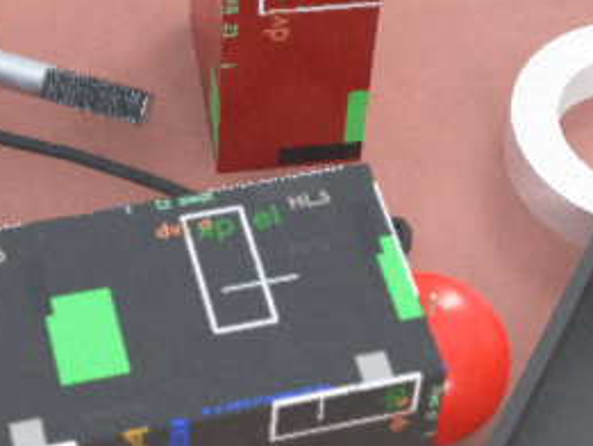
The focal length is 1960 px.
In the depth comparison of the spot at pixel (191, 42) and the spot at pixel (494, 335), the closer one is the spot at pixel (494, 335).
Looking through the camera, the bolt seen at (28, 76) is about 816 millimetres away.
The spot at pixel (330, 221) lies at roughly 437 millimetres from the camera.
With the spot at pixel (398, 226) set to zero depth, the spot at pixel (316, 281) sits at -377 millimetres.
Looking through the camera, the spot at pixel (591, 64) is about 841 millimetres away.
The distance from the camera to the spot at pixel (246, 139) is 806 millimetres.
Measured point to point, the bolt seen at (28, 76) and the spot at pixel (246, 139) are 96 millimetres apart.
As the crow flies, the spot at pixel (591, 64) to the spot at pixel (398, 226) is 115 millimetres.
